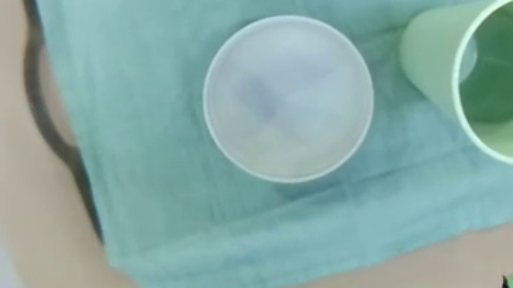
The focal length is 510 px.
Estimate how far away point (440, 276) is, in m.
0.468
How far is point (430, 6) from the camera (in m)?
0.401
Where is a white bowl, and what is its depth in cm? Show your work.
Pixel: (287, 82)
Opposite edges: (204, 99), (372, 99)
Apparent span = 372 - 204 = 168 px
True span: about 12.4 cm
Depth = focal length * true span / apparent span = 510 * 12.4 / 168 = 37.6 cm
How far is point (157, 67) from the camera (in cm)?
37.4
